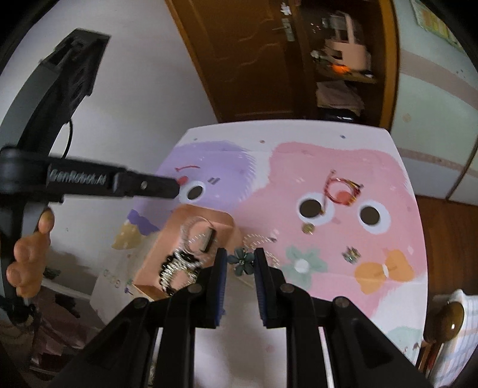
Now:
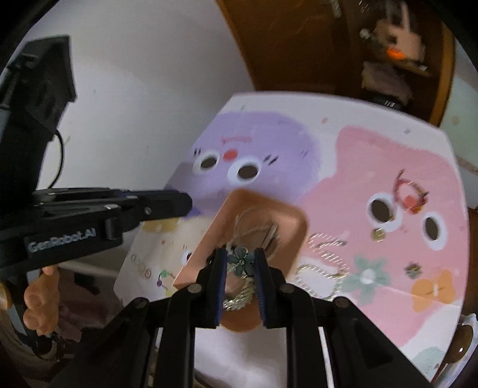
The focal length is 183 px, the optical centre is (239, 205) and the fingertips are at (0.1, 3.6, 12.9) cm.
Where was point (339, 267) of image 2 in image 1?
[271, 260]
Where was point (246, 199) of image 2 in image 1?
[192, 213]
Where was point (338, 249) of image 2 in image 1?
[268, 246]
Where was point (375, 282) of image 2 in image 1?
[311, 270]
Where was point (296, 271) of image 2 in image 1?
[232, 267]
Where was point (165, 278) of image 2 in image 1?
[131, 286]
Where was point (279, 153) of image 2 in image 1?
[221, 174]
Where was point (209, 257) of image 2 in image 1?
[163, 263]
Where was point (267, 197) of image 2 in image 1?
[209, 210]
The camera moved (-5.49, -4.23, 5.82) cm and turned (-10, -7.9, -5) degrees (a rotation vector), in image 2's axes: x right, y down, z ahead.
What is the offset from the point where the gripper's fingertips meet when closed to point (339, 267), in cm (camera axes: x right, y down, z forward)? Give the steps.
Match in image 1: (271, 260)
Lens distortion: too large to triangulate
Depth: about 21.4 cm
Right of the camera: about 13.7 cm
Down from the camera: about 8.4 cm
Offset = (right, down, depth) - fingertips = (13.7, 8.4, 21.4) - (0.1, 3.6, 12.9) = (13.6, 4.8, 8.5) cm
Would the fingertips close on that exact spot? no
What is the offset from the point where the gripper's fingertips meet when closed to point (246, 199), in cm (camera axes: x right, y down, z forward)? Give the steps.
Match in image 1: (192, 213)
Lens distortion: too large to triangulate
Depth: about 29.0 cm
Right of the camera = (x - centre x) * depth / focal length = (246 - 239) * 29.0 / 183 = 1.1 cm
Down from the camera = (y - centre y) * depth / focal length = (199 - 205) * 29.0 / 183 = -1.0 cm
Offset = (right, down, depth) - fingertips = (1.1, -1.0, 29.0) - (0.1, 3.6, 12.9) = (1.0, -4.6, 16.1) cm
Would the fingertips close on that exact spot? no
